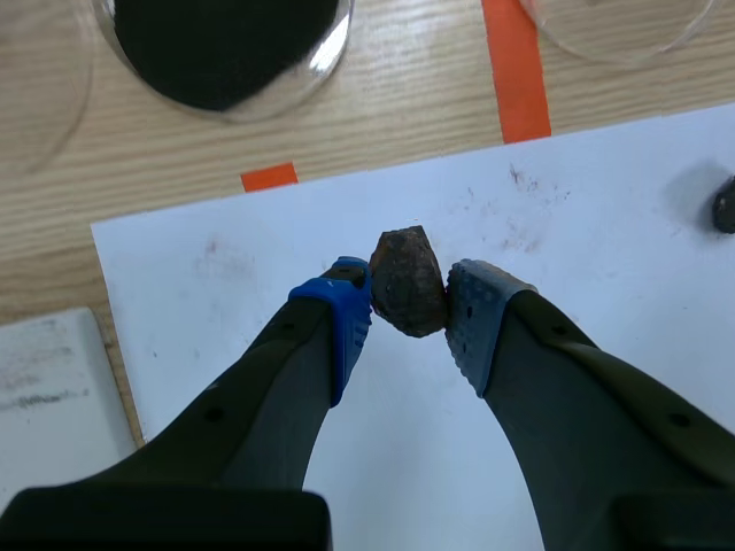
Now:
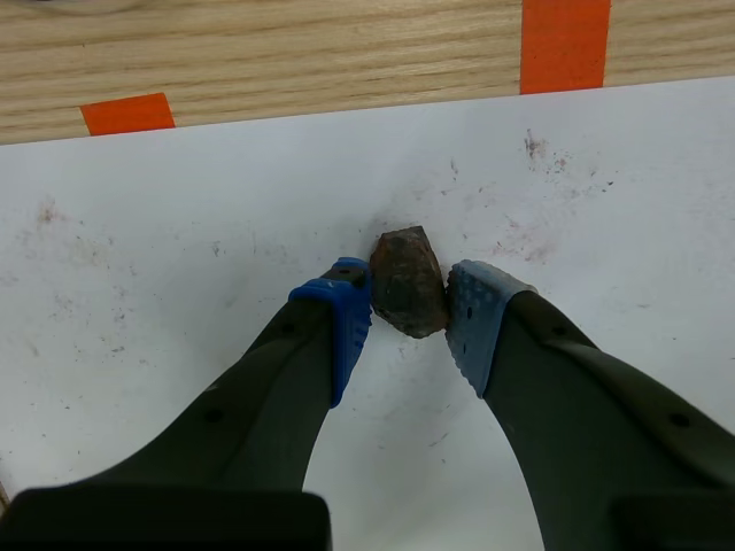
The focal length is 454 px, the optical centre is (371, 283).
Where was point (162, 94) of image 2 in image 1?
[290, 163]
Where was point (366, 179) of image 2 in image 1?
[417, 204]
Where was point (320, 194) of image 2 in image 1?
[389, 216]
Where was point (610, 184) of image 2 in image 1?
[568, 193]
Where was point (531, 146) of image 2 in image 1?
[514, 174]
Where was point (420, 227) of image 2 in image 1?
moved
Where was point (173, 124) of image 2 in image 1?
[297, 180]
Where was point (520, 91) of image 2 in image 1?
[504, 142]
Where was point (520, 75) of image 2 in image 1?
[502, 134]
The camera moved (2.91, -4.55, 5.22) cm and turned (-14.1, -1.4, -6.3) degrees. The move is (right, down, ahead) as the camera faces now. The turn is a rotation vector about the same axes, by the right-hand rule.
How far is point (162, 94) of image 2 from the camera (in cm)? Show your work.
In image 1: (290, 163)
Lens distortion: small
Without the rotation = (290, 163) rotated by (14.1, 1.4, 6.3) degrees = (315, 24)
Disparity in x = 315 - 162 = 153 px
Pixels from centre = 315 - 371 = -56 px
Depth = (focal length × move right - pixels from centre × move ahead) / disparity = (454 × 2.91 - (-56) × 5.22) / 153 = (1321.14 - (-292.32)) / 153 = 1613.46 / 153 = 10.5 cm
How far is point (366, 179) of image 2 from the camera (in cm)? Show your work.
In image 1: (417, 204)
Lens distortion: small
Without the rotation = (417, 204) rotated by (14.1, 1.4, 6.3) degrees = (448, 88)
Disparity in y = 88 - 179 = -91 px
Pixels from centre = 88 - 283 = -195 px
Depth = (focal length × move down - pixels from centre × move ahead) / disparity = (454 × (-4.55) - (-195) × 5.22) / (-91) = (-2065.7 - (-1017.9)) / (-91) = -1047.8 / (-91) = 11.5 cm
